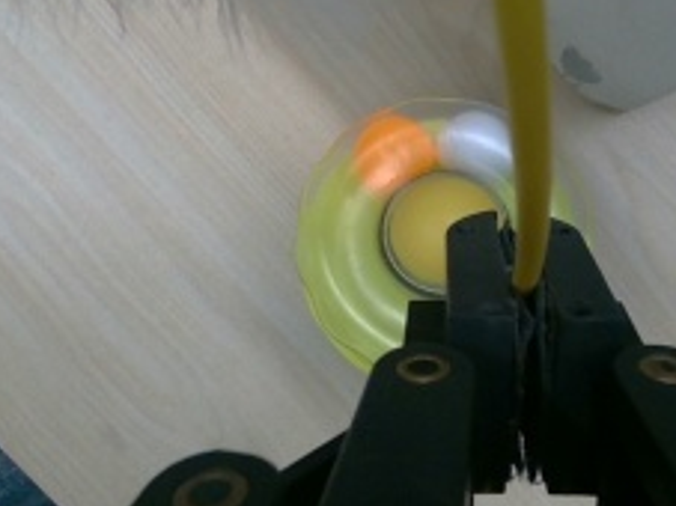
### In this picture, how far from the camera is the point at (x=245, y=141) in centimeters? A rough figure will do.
Approximately 26 centimetres.

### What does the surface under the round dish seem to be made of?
Pale wood or wood-effect laminate

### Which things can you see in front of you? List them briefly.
Green dish, orange ball, whitish ball, yellow stick, black gripper, grey object

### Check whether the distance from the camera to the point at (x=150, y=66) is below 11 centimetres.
No.

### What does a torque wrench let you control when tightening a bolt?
How much twisting force is applied

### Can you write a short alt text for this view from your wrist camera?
Black gripper holding a yellow stick above a round dish

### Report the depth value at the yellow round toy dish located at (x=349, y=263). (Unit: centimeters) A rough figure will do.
Depth: 18 centimetres.

